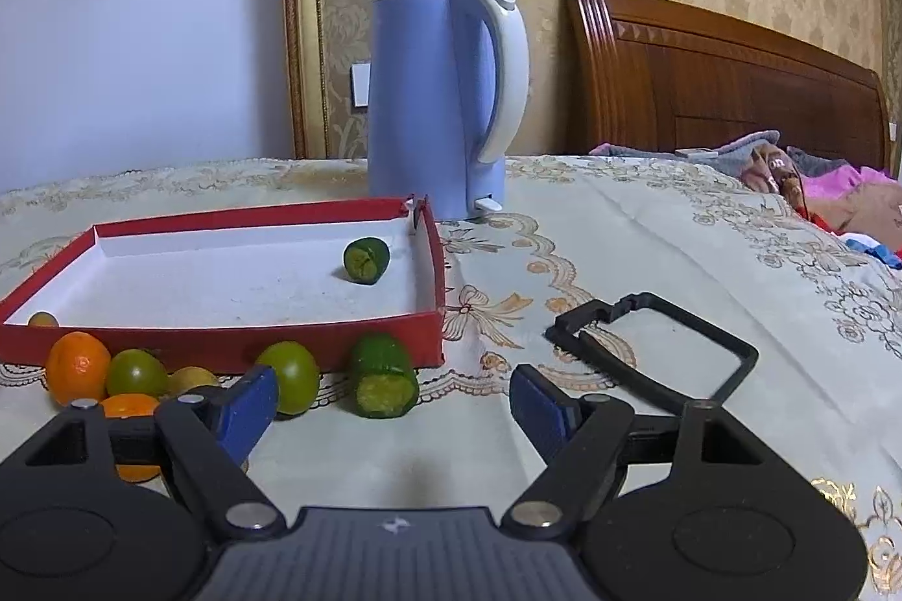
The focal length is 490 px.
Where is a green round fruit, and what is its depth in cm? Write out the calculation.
Pixel: (294, 364)
Edge pixels: (277, 343), (307, 409)
Span in the image = sqrt((307 - 277)^2 + (409 - 343)^2) = 72 px
True span ≈ 3.5 cm
Depth = focal length * true span / span in the image = 490 * 3.5 / 72 = 23.8 cm
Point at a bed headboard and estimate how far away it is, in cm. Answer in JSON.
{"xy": [664, 74], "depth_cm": 100.6}
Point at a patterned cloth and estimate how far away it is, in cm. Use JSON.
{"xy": [581, 230], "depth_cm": 43.5}
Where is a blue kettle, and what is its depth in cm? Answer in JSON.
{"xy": [449, 48], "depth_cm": 41.8}
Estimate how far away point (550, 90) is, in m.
1.07
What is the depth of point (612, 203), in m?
0.51
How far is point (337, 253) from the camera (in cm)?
39.9
